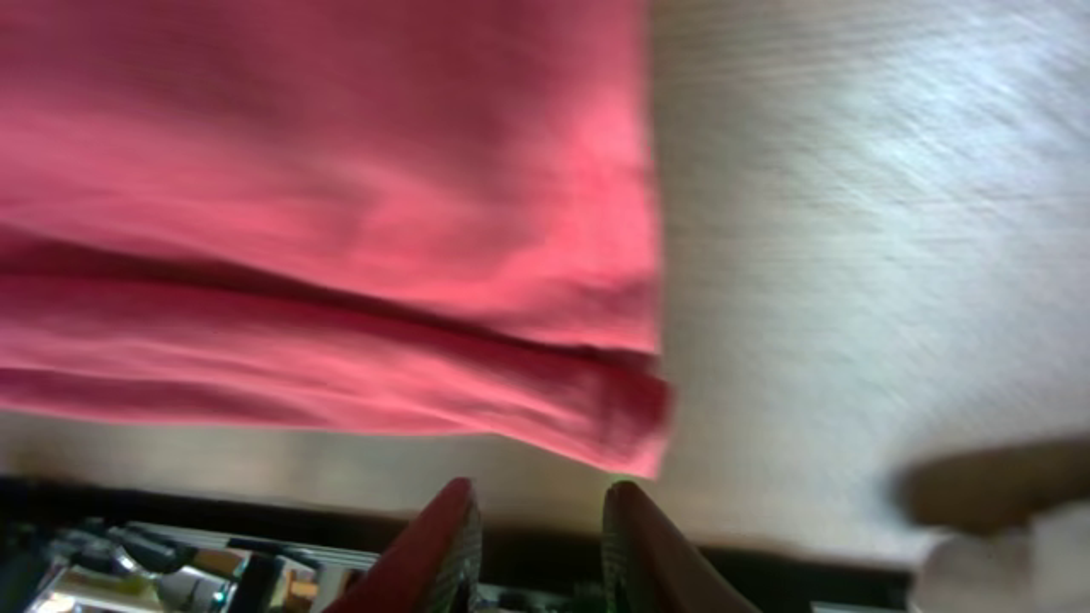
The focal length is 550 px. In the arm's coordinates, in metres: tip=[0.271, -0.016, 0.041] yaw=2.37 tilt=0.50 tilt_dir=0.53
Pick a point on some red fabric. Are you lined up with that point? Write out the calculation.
Red fabric: at (331, 223)
Spot straight below the gripper: (568, 321)
Offset right in the picture ≈ -0.049 m
Offset up in the picture ≈ 0.019 m
Picture right, in the arm's axes = (cos(yaw), sin(yaw)) = (cos(2.37), sin(2.37)) = (-0.717, 0.697)
Picture up, in the arm's axes = (-sin(yaw), cos(yaw)) = (-0.697, -0.717)
Move = offset right * picture right + offset up * picture up = -0.049 * (-0.717, 0.697) + 0.019 * (-0.697, -0.717) = (0.022, -0.048) m
Goal = tip + move = (0.271, -0.016) + (0.022, -0.048) = (0.293, -0.064) m
Distance to move = sqrt(0.022^2 + (-0.048)^2) = 0.053 m
Lined up (within 0.02 m)? 0.053 >= 0.02, so no
